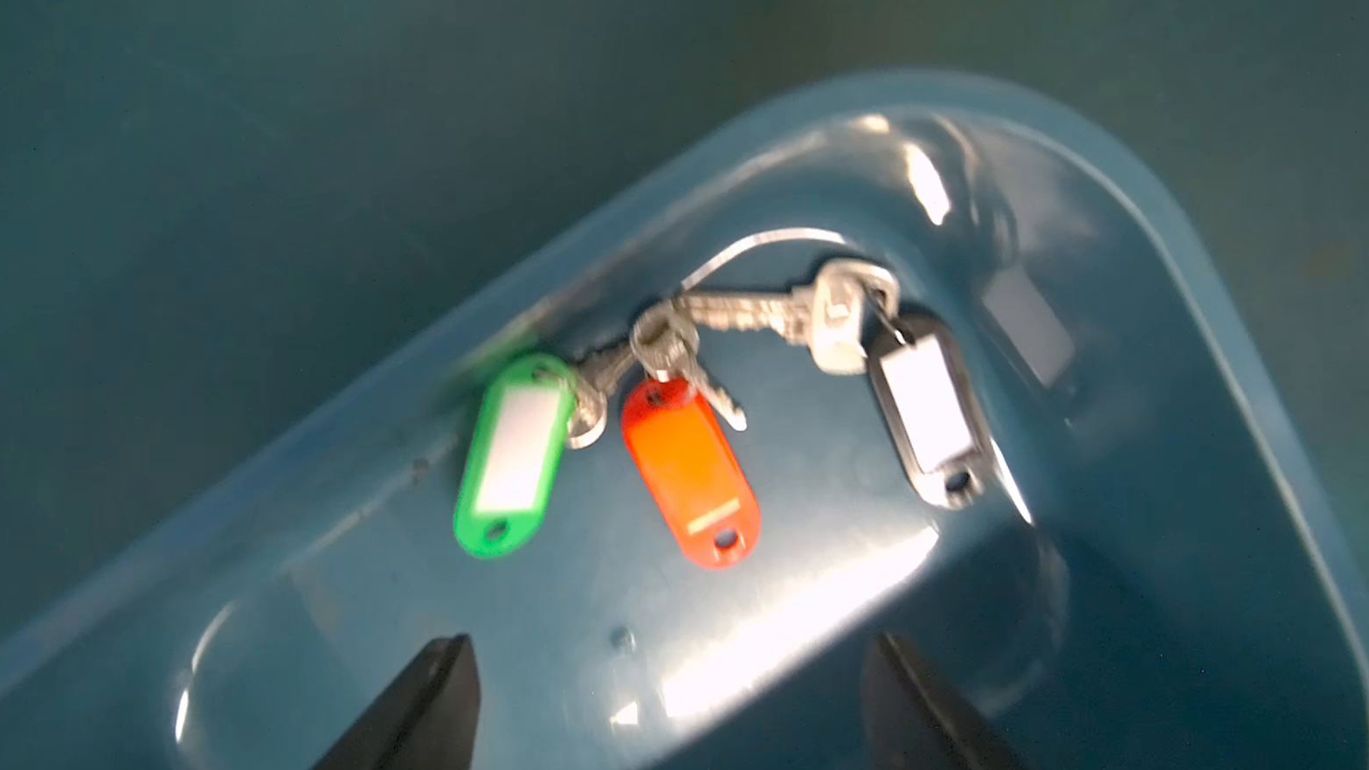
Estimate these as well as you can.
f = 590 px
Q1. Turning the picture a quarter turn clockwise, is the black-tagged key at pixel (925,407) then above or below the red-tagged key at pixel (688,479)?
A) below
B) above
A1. A)

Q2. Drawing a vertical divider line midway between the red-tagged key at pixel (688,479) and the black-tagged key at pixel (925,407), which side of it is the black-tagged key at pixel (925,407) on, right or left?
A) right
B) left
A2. A)

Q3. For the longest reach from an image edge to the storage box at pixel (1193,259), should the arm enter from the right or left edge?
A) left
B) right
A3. A)

